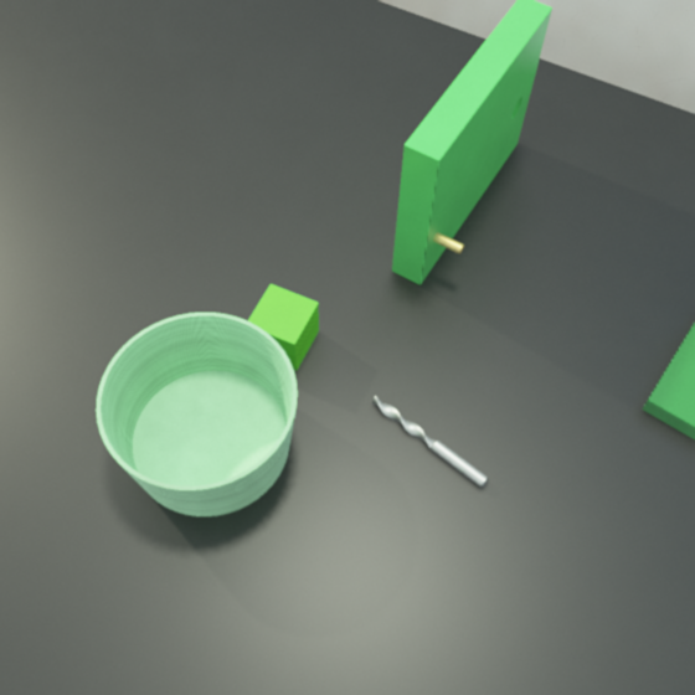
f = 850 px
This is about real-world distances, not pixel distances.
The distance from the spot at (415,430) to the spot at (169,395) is 6.7 inches.
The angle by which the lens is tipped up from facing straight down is 31 degrees.
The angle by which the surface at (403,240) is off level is 90 degrees.
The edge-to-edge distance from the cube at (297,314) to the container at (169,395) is 0.6 inches.
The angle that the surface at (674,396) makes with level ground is 0 degrees.
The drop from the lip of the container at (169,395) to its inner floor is 2.4 inches.
